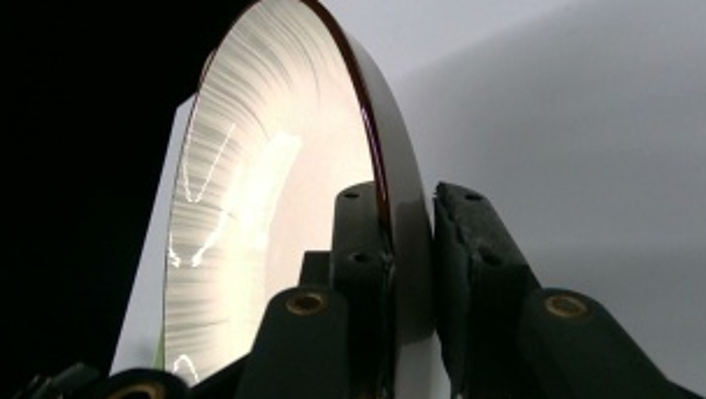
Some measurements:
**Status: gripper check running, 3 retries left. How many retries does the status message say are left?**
3 retries

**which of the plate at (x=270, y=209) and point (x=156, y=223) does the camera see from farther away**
point (x=156, y=223)

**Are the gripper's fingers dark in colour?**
Yes, the gripper's fingers are black.

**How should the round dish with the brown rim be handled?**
Grip its edge gently and steadily.

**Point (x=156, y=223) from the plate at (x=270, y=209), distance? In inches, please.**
20.4 inches

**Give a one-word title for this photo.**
Grasp

